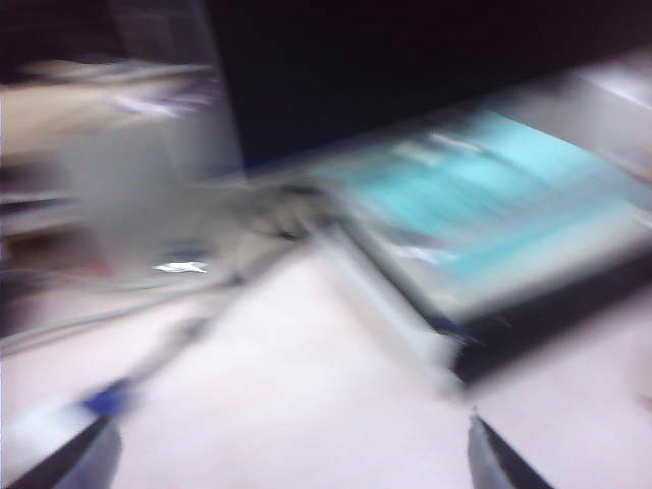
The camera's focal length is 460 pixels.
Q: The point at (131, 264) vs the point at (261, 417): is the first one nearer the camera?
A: No
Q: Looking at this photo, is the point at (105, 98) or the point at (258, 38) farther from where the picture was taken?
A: point at (105, 98)
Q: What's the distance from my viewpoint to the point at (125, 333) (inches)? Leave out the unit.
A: 16.9
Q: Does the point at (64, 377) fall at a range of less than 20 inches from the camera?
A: Yes
